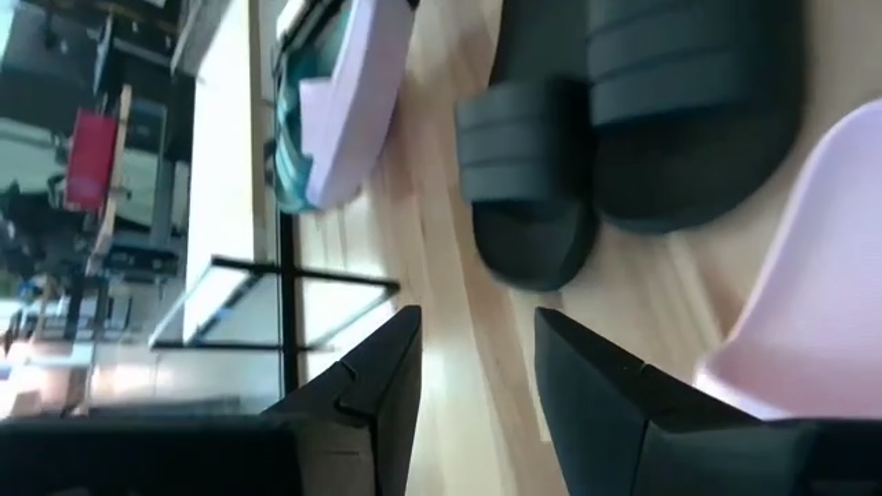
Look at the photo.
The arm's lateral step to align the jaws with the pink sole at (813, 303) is 6.2in right.
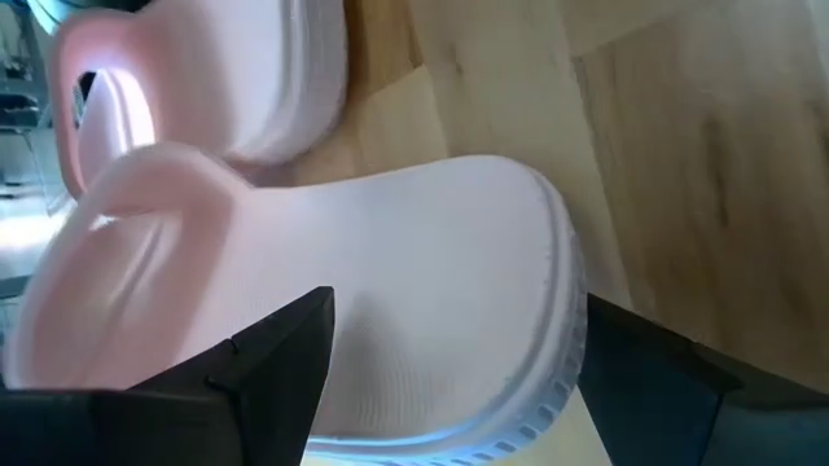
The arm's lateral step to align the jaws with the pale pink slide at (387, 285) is 0.7in left.
